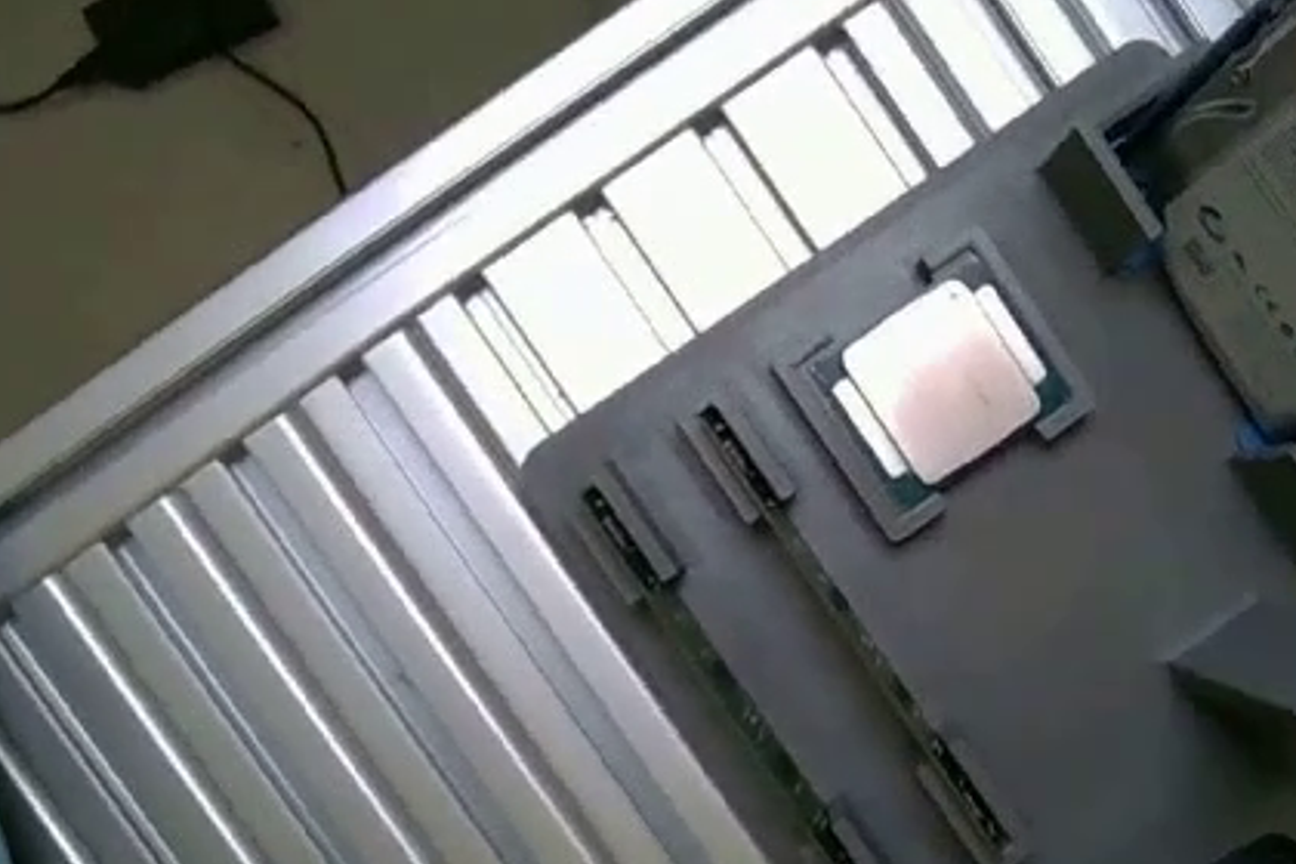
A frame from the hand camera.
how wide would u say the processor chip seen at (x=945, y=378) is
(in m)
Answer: It measures about 0.049 metres.
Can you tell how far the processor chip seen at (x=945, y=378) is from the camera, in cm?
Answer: About 31.0 centimetres.
